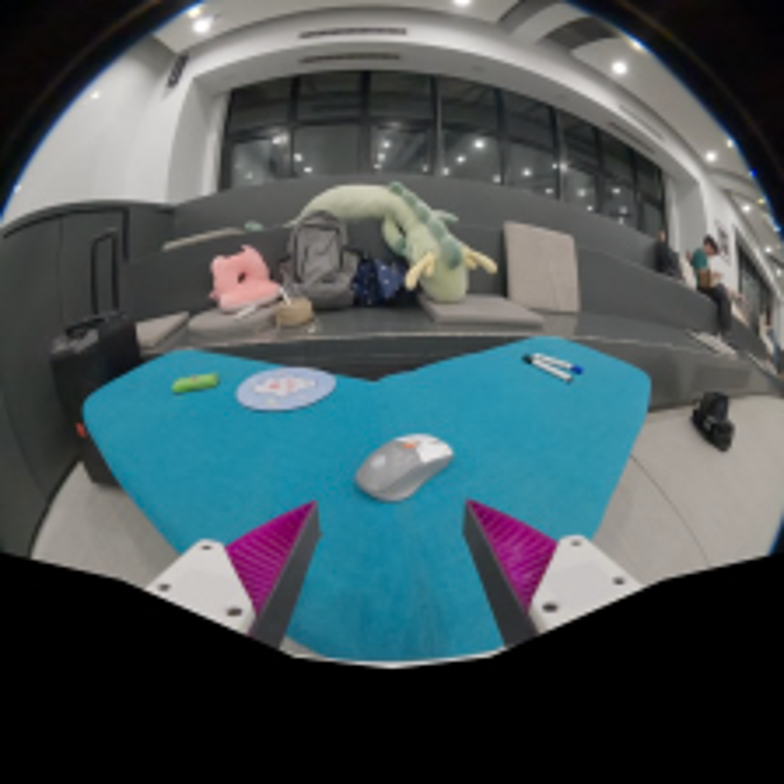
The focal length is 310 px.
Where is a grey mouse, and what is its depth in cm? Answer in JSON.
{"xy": [397, 470], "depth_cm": 32.7}
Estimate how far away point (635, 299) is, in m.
1.588
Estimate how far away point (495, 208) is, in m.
1.764
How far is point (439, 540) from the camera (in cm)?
27.4
